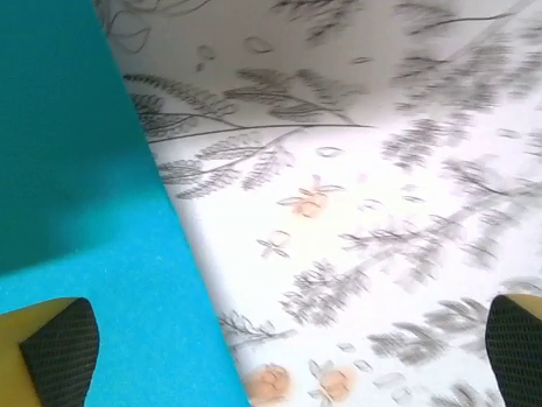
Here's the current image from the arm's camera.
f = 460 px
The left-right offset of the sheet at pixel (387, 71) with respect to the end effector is 2.7 cm to the right.
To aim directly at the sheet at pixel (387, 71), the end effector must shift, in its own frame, up.
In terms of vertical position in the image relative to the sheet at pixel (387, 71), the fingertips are further down.
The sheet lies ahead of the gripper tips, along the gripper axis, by 5.7 cm.
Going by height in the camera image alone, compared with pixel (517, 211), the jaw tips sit lower.
